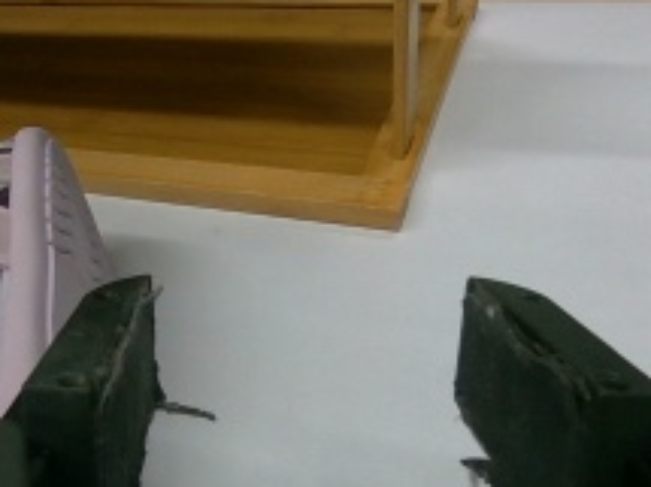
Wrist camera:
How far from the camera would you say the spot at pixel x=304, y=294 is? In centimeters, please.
About 22.9 centimeters.

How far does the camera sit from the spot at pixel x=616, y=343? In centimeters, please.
About 20.6 centimeters.

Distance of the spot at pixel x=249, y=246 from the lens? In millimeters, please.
About 252 millimeters.

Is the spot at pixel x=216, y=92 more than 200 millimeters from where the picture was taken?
Yes.

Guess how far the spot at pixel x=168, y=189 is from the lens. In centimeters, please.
About 27.2 centimeters.

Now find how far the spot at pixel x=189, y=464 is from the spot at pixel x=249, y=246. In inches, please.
About 3.8 inches.

